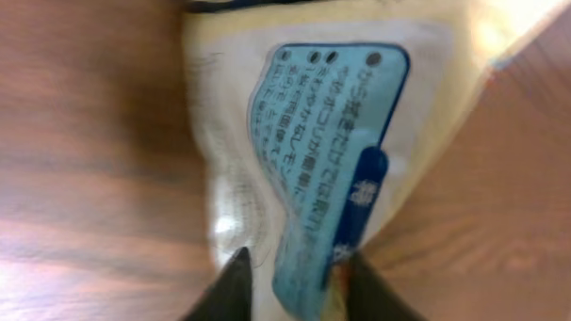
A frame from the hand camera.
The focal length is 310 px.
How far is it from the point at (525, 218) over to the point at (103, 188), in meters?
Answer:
0.438 meters
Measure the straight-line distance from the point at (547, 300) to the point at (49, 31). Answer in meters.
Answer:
0.616 meters
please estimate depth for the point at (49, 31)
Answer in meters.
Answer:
0.115 meters
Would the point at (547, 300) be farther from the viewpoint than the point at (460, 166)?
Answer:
Yes
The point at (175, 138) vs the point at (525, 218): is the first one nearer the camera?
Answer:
Yes
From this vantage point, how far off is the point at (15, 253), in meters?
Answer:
0.116 meters
